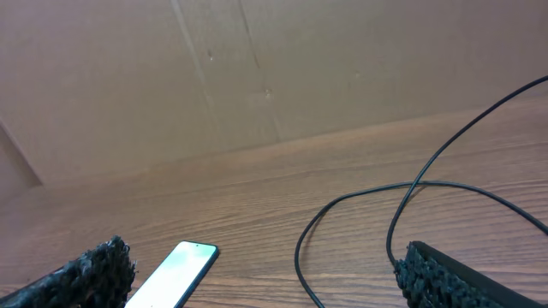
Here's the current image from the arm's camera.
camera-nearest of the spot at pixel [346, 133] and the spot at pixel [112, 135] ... The spot at pixel [346, 133]
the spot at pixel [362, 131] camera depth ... 58.8 cm
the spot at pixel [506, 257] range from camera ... 26.0 cm
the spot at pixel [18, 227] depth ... 65.6 cm
